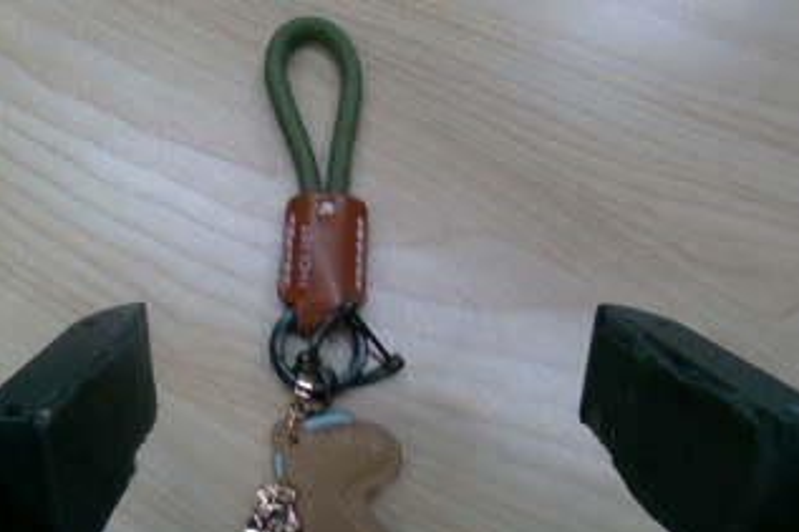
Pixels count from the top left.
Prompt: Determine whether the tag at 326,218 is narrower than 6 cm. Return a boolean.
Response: true

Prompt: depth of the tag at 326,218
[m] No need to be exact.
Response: 0.16 m

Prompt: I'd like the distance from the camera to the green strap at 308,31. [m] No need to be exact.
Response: 0.18 m

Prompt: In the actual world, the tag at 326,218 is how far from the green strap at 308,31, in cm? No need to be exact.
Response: 7 cm

